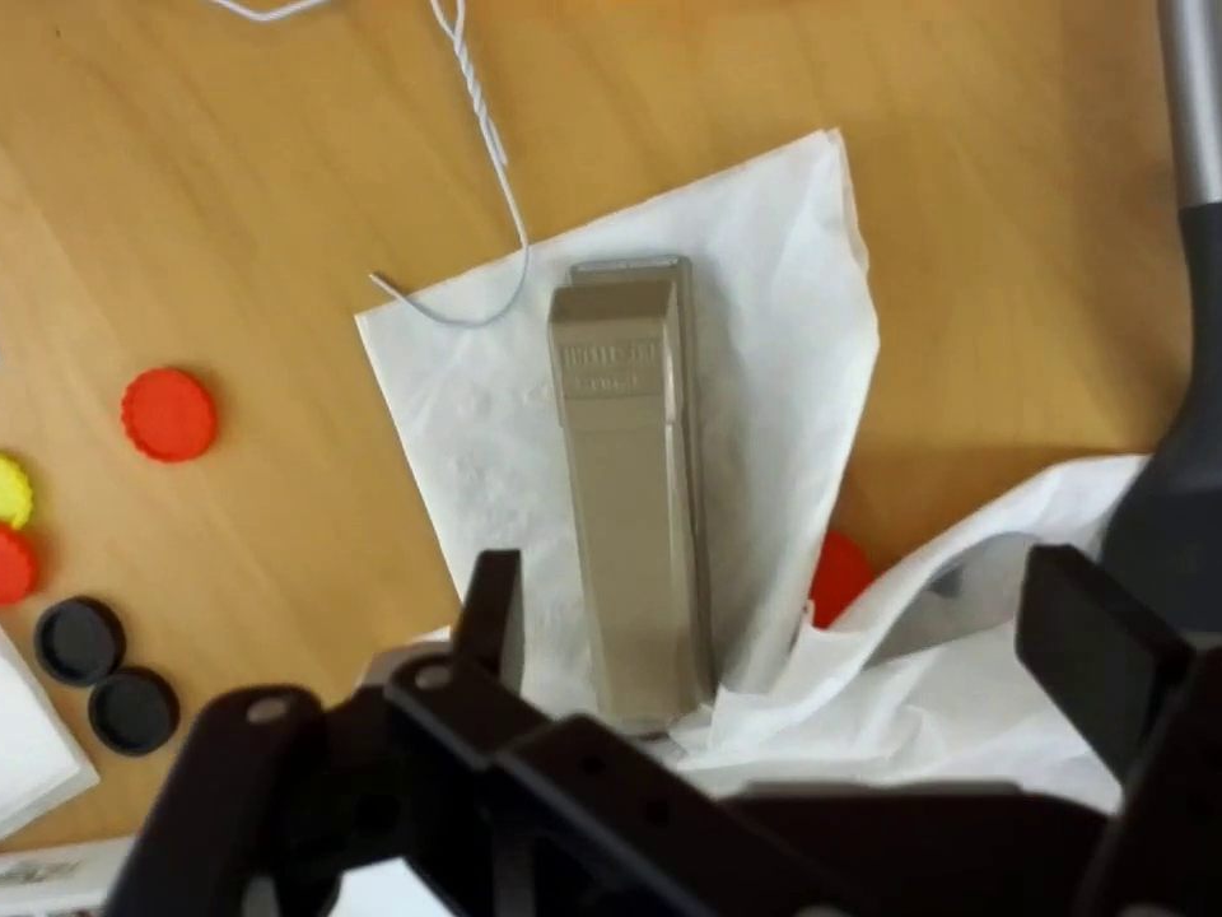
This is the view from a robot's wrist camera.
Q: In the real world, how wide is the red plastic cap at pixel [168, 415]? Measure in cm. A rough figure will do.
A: About 4 centimetres
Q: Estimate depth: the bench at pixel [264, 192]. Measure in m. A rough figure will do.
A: About 0.31 metres
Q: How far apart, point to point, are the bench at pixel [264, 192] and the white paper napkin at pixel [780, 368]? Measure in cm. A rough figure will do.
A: About 18 centimetres
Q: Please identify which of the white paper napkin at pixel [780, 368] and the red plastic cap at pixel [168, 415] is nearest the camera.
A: The white paper napkin
